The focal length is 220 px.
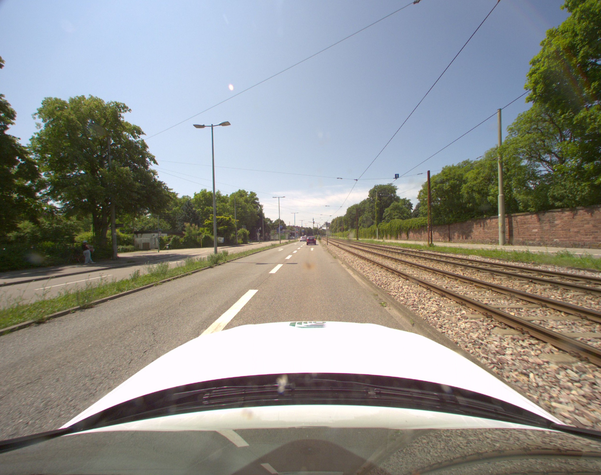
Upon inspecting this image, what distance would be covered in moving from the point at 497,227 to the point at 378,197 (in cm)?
3993

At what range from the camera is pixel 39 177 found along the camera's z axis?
1663cm

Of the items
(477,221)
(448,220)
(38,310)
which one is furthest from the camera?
(448,220)

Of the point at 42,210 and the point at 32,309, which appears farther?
the point at 42,210

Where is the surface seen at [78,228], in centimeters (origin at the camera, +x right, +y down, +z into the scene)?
(-3689, -123, 3661)

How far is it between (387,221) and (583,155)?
3654cm

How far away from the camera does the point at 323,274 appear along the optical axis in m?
8.59

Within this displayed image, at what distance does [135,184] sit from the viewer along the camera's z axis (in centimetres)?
1836

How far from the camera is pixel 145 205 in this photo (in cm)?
2245

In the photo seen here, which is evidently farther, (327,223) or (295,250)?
(327,223)

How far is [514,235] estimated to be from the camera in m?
16.8

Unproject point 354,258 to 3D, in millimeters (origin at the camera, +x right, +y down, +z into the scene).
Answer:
(3010, 1325, 13547)

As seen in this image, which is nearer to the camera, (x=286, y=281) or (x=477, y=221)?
(x=286, y=281)

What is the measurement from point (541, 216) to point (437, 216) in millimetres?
11921

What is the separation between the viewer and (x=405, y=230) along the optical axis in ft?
118

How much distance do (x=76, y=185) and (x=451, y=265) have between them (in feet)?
87.4

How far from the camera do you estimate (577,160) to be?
42.3 feet

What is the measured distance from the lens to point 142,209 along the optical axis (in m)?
24.8

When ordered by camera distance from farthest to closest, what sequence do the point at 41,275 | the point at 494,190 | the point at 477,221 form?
the point at 477,221
the point at 494,190
the point at 41,275

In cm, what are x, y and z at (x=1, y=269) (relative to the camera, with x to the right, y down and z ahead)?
(-1717, 184, 1274)

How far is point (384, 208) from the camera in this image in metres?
56.5

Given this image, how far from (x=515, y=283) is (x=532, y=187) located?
50.9 ft

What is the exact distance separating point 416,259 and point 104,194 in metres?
22.1
